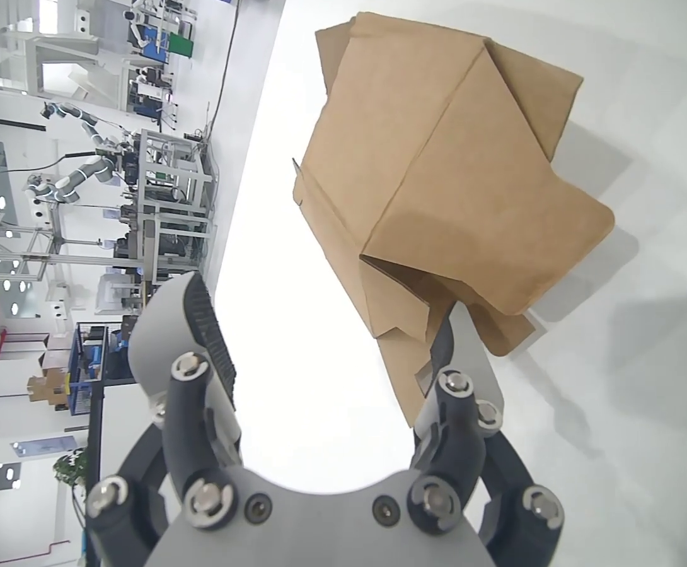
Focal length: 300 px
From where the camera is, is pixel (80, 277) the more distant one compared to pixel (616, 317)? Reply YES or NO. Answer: YES
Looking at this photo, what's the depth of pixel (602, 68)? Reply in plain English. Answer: The depth is 10.7 centimetres.
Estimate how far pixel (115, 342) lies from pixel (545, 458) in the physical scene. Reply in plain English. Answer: 513.5 centimetres or so.
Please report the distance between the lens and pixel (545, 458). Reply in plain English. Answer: 11.3 centimetres.
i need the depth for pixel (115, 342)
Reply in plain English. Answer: Depth: 395.6 centimetres.
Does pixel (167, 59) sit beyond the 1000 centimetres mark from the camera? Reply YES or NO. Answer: NO
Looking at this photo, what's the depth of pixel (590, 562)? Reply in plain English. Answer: 9.5 centimetres.
